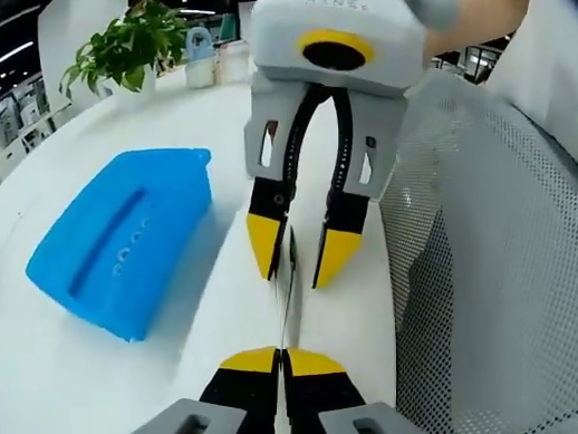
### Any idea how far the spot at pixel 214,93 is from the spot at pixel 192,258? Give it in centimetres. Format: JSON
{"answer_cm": 53.2}

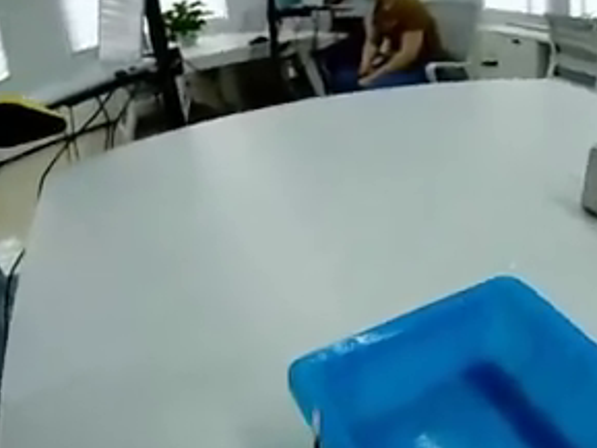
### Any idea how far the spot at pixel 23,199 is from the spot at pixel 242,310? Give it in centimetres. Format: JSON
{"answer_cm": 308.1}

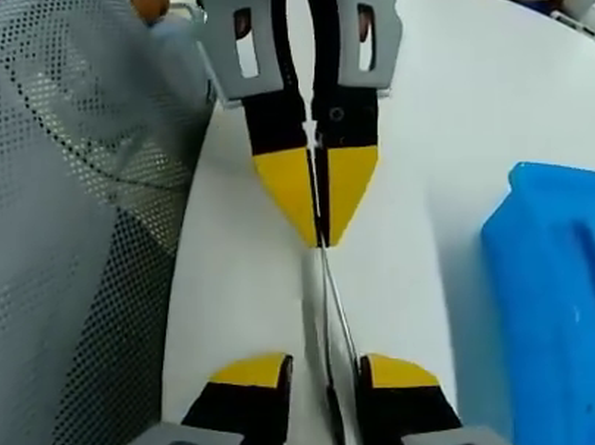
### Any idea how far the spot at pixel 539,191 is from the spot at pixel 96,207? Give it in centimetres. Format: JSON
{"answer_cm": 22.8}

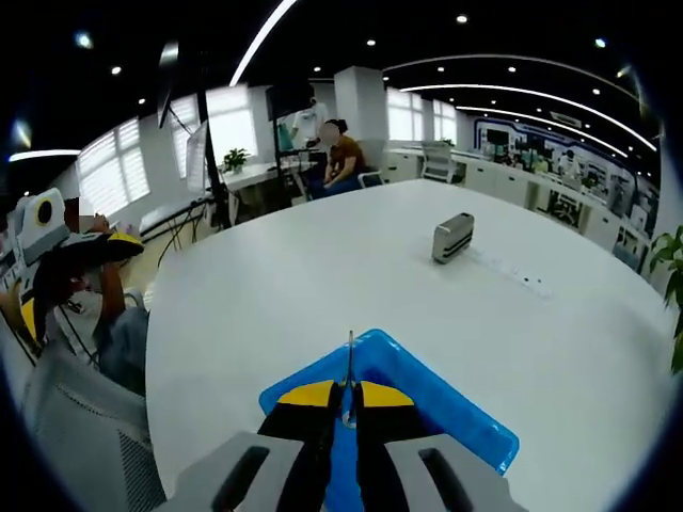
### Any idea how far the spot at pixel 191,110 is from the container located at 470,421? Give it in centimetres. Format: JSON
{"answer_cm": 448.3}

